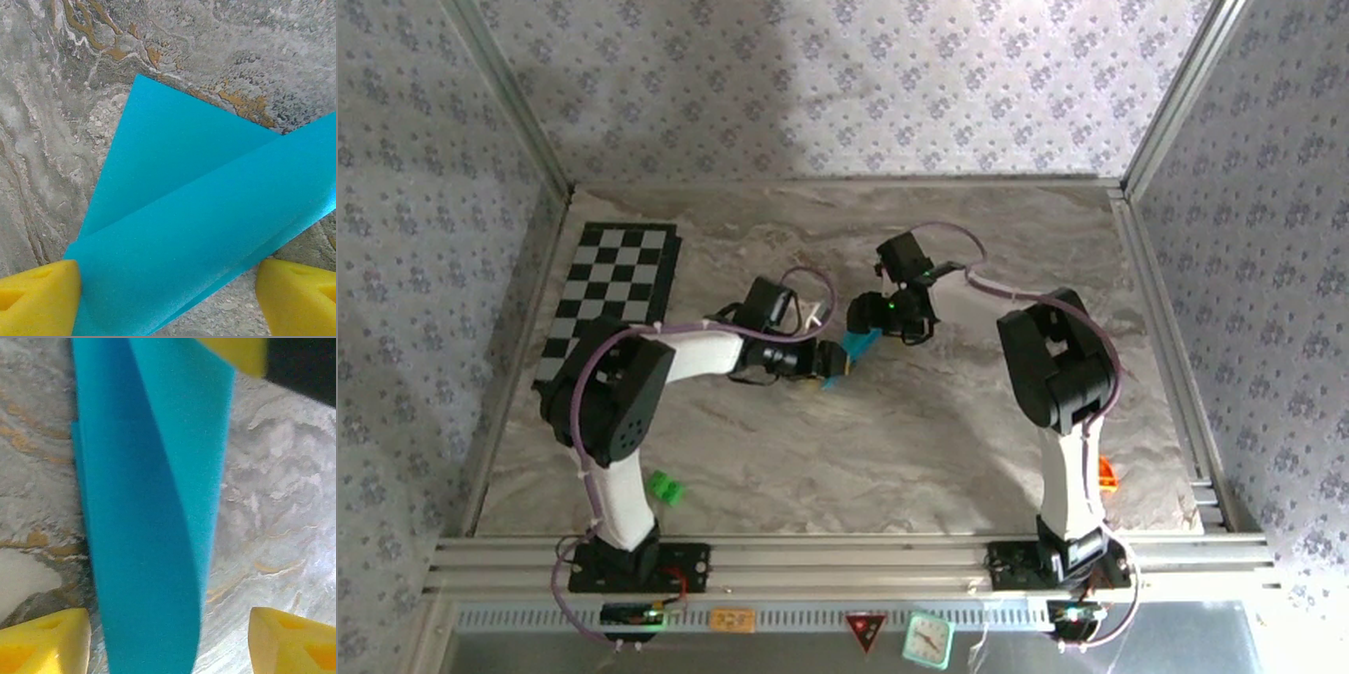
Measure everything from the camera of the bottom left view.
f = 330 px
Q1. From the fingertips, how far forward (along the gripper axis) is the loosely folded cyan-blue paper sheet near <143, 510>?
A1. 0.5 in

